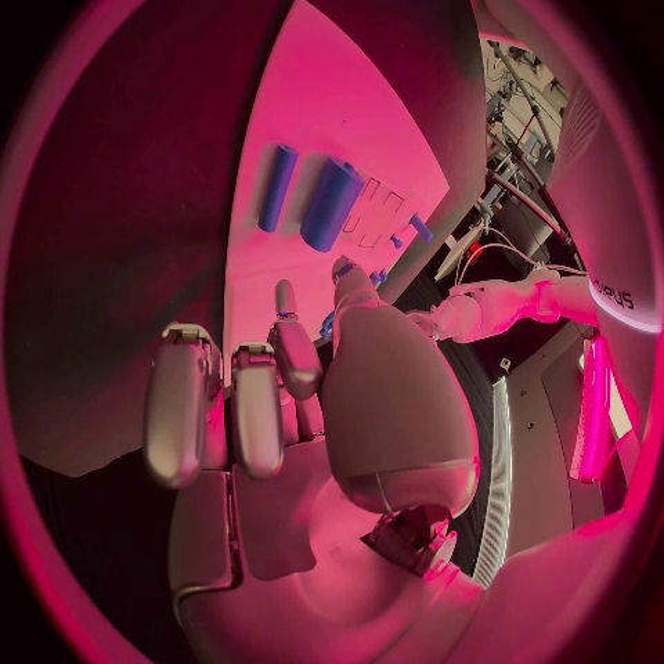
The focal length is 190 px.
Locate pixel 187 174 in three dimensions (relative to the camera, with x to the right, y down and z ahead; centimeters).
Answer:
(-8.0, -7.2, 7.5)

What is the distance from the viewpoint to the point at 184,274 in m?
0.118

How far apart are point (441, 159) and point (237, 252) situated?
30.0 cm

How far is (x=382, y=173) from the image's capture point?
16.6cm

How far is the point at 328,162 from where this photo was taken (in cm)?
12.1

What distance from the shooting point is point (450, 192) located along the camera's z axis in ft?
1.014

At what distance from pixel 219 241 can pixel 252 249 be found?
0.030 metres

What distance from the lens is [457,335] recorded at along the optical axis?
15.28 inches

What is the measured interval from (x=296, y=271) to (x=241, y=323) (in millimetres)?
81

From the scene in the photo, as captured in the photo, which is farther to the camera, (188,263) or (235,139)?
(188,263)

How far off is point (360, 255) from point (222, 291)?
0.644 ft

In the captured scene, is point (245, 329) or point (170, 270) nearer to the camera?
point (170, 270)

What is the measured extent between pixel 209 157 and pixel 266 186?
0.140ft

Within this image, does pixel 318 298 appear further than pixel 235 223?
Yes

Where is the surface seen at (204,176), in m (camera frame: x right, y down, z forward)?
(-0.073, -0.074, 0.082)

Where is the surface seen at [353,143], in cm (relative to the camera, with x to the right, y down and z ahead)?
(2.1, -12.3, 12.2)

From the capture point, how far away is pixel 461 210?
45.7 centimetres

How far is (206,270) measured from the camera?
0.430 feet

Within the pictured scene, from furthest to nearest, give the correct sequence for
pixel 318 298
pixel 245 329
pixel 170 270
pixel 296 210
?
1. pixel 318 298
2. pixel 245 329
3. pixel 296 210
4. pixel 170 270

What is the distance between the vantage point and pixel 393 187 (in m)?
0.193

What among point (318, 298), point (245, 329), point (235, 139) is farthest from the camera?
point (318, 298)

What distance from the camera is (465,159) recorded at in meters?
0.239

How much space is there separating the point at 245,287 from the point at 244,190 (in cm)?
8.2
